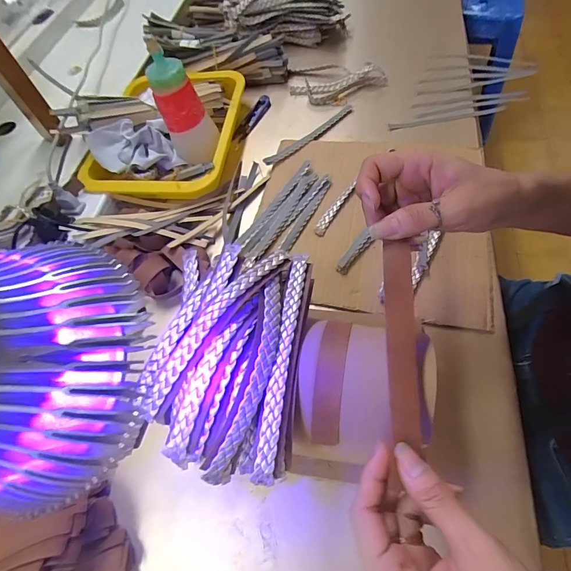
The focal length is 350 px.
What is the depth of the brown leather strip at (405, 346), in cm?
23.5
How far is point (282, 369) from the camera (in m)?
0.249
